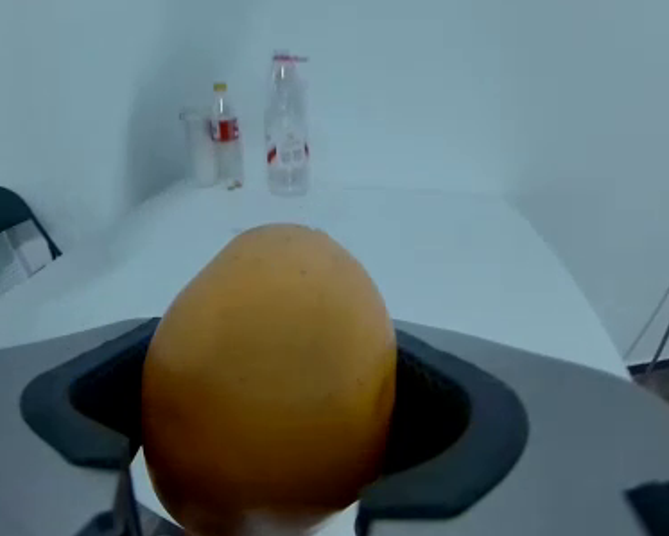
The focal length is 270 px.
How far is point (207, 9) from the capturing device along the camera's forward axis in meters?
0.360

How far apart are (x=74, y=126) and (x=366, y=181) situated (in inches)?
37.19

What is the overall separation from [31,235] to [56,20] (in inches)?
33.19

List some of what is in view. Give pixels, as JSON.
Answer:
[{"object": "orange-yellow mango", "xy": [266, 384]}]

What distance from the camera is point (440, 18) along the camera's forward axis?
373 mm

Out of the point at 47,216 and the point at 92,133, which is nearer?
the point at 92,133

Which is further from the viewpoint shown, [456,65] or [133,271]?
[456,65]

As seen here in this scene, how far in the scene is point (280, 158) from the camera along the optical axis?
0.512 meters

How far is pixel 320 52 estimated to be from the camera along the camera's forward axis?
0.431 metres

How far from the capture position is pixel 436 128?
514 mm

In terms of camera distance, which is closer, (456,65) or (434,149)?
(456,65)

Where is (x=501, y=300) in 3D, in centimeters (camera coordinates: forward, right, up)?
(35.3, 21.7, -5.0)

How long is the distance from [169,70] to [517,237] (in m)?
0.831

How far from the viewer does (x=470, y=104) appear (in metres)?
0.476

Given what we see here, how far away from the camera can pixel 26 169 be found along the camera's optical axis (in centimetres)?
62.8

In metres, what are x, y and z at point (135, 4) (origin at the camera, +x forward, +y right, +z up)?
(0.329, -0.465, 0.621)

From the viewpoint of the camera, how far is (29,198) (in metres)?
0.712

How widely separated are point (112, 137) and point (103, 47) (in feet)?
0.888
